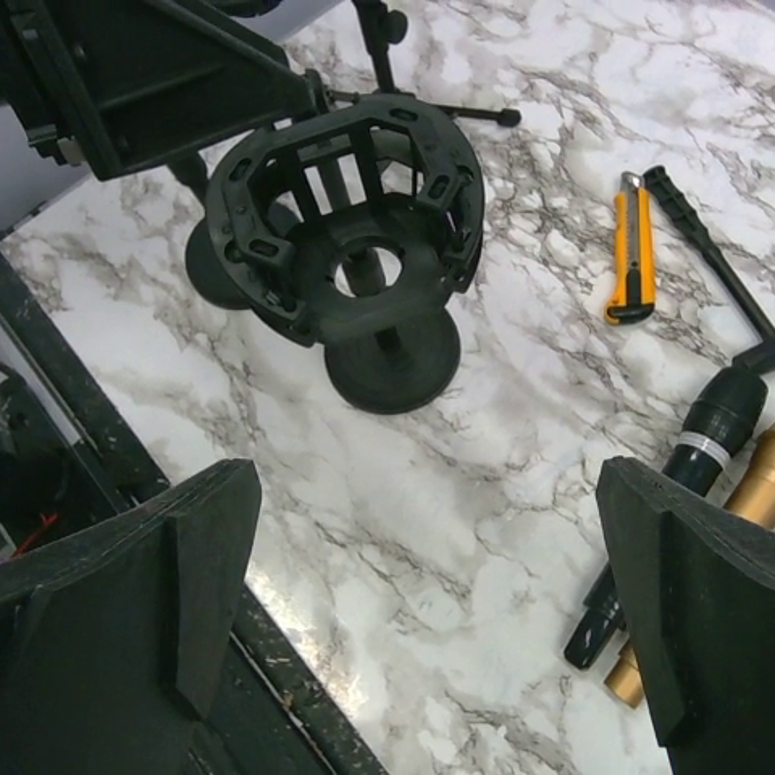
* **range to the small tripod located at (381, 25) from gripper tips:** 41.2cm.
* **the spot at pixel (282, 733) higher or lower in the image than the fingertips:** Lower.
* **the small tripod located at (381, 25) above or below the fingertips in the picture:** Above.
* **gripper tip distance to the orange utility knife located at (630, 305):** 38.8cm.
